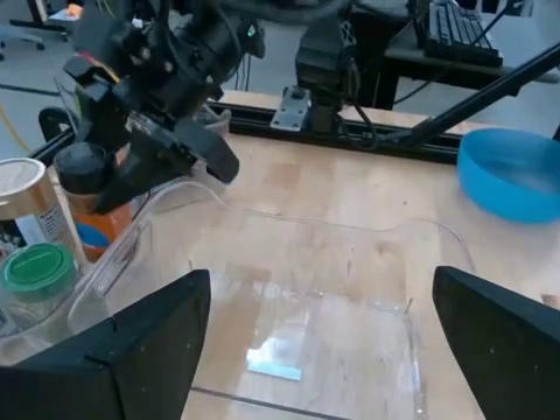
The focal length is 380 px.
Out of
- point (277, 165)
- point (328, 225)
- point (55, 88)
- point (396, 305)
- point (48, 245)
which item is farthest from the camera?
point (55, 88)

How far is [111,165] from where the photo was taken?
0.295 metres

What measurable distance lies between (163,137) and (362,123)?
0.431m

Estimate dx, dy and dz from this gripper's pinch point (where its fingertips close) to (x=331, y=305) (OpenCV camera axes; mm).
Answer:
(39, 72, 257)

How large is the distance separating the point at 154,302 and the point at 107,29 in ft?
0.751

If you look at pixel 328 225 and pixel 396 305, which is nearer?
pixel 396 305

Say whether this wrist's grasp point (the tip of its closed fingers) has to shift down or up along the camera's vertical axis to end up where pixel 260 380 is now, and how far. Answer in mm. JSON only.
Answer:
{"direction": "down", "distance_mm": 118}

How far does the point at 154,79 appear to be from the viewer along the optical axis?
10.76 inches

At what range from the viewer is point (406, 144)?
0.585 metres

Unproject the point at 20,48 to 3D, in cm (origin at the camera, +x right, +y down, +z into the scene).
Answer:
(-239.6, -149.2, 349.3)

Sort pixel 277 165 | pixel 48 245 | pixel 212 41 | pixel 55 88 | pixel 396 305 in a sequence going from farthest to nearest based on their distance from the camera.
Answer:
1. pixel 55 88
2. pixel 277 165
3. pixel 396 305
4. pixel 212 41
5. pixel 48 245

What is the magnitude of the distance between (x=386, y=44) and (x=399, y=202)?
1.663 ft

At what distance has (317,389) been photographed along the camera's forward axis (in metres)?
0.300

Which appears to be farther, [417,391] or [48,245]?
[417,391]

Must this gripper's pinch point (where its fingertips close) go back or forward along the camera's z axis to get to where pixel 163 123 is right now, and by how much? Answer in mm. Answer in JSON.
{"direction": "forward", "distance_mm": 177}

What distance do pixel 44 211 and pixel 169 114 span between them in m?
0.142

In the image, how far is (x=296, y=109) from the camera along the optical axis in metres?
0.656

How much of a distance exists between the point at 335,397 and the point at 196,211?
269 mm

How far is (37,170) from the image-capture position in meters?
0.319

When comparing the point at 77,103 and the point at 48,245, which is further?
the point at 77,103

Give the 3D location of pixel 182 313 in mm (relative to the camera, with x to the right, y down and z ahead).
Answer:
(-22, 23, 85)

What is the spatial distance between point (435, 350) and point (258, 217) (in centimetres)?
24.2

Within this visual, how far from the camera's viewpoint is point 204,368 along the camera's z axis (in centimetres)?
31.0

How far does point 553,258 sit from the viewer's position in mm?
430

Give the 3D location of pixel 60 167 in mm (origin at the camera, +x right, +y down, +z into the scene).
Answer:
(-163, -32, 281)

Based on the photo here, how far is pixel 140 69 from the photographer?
26.7 cm

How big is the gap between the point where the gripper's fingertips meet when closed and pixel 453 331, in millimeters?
37
